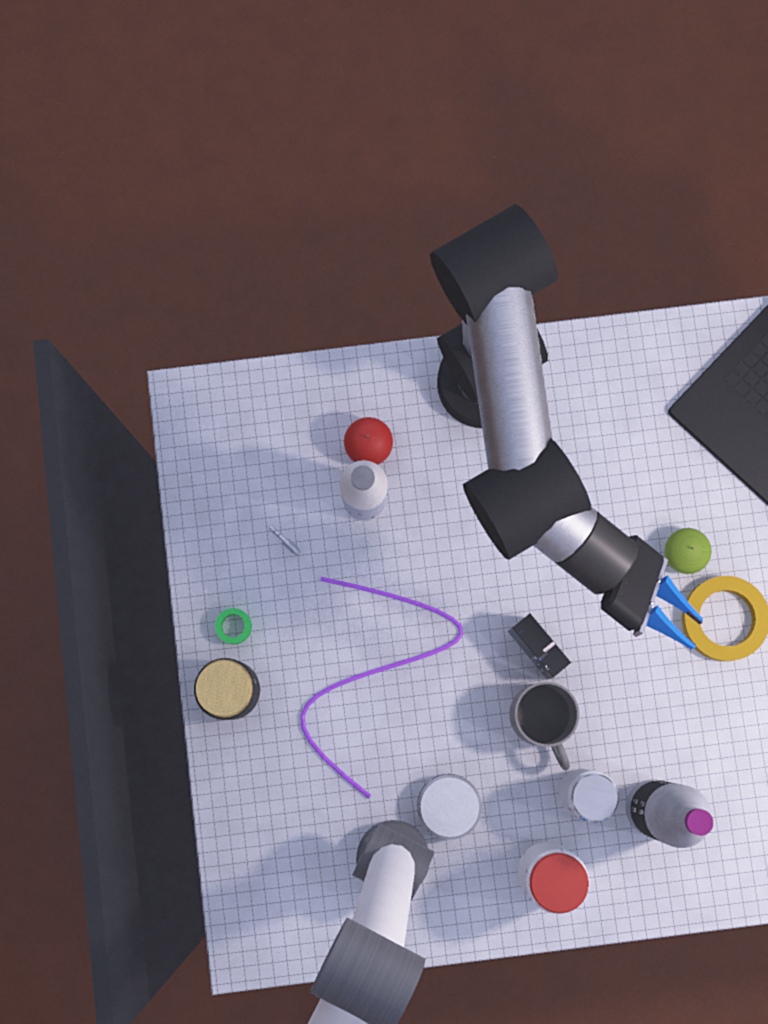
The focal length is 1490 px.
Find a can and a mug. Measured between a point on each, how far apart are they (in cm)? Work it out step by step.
Can: at (449, 806), depth ≈ 196.8 cm
Mug: at (545, 717), depth ≈ 201.5 cm
Difference across the image ≈ 17.2 cm
Depth difference = 201.5 - 196.8 = 4.7 cm
Distance = √(difference across the image² + depth difference²) = √(17.2² + 4.7²) = 17.8 cm
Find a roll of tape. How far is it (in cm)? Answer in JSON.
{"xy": [753, 605], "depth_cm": 201.6}
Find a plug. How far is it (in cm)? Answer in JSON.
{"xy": [286, 542], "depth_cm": 204.1}
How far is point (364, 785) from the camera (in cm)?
200.6
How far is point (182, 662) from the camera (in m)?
2.03
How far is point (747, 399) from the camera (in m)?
2.07
